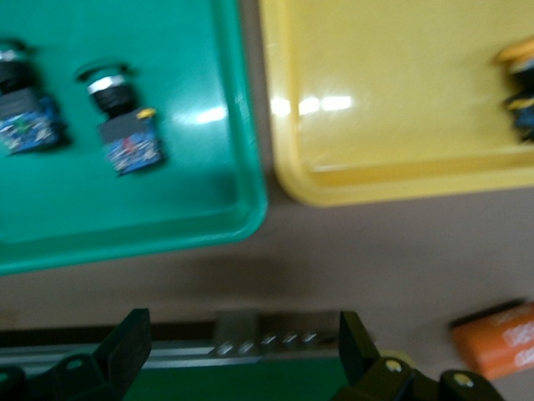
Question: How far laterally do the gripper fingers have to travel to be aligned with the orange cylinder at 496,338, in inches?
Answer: 7.9 in to the right

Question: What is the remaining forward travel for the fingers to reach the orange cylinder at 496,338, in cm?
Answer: About 9.3 cm

